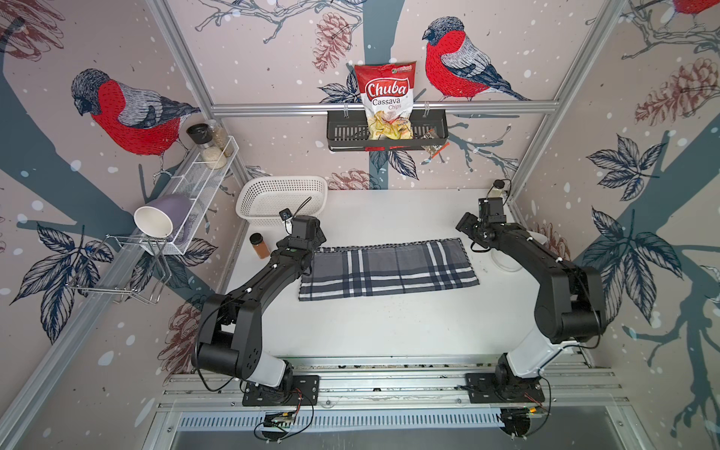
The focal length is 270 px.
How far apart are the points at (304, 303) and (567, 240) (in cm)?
92.9
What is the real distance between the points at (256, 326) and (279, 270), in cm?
14.2
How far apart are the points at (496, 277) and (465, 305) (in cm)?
16.4
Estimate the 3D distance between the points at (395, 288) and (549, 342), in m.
0.481
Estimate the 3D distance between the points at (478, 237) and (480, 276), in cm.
23.4
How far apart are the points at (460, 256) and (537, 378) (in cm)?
44.6
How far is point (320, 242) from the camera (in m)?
0.847
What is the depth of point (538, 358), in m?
0.562
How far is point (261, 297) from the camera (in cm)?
49.8
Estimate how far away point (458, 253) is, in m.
1.030
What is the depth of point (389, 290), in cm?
92.2
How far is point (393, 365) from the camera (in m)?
0.809
